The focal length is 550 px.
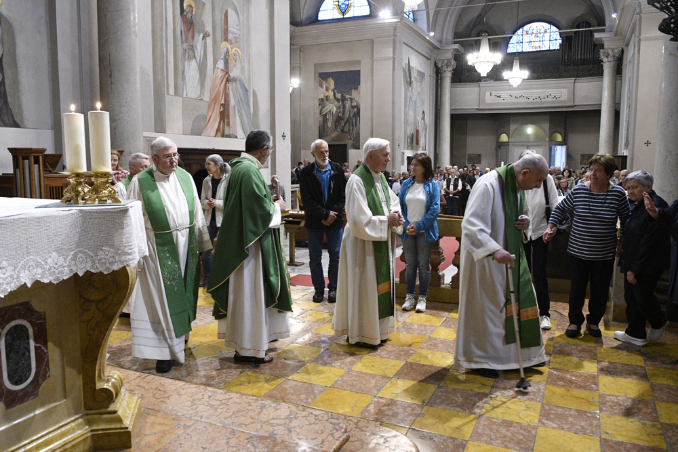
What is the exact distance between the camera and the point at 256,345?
4.03 metres

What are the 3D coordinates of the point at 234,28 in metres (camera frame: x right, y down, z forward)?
(-2.00, -3.77, 10.39)

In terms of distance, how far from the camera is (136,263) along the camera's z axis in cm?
229

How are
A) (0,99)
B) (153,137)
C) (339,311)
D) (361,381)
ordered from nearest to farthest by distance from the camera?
(361,381)
(339,311)
(0,99)
(153,137)

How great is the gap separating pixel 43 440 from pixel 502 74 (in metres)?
24.1

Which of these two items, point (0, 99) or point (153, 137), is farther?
point (153, 137)

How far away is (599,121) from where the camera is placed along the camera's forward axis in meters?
24.2

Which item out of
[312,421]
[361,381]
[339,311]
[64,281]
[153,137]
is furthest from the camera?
[153,137]

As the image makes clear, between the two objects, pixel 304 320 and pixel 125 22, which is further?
pixel 125 22

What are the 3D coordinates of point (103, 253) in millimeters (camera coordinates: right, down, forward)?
(-929, 107, 2150)

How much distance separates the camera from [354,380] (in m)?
3.77

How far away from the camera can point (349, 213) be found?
436 centimetres

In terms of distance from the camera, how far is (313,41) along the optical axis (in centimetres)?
1869

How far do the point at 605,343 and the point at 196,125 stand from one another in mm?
7285

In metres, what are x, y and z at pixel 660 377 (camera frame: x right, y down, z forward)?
(2.25, 1.07, 3.83)

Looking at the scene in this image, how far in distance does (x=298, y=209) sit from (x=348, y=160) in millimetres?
7375

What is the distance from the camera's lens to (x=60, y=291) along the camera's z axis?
7.34 feet

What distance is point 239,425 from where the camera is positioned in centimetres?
261

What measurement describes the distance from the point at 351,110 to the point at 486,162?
10077mm

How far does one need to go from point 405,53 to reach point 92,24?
43.3ft

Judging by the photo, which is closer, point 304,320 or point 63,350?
point 63,350

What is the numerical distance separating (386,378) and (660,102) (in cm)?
495

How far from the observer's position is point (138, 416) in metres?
2.55
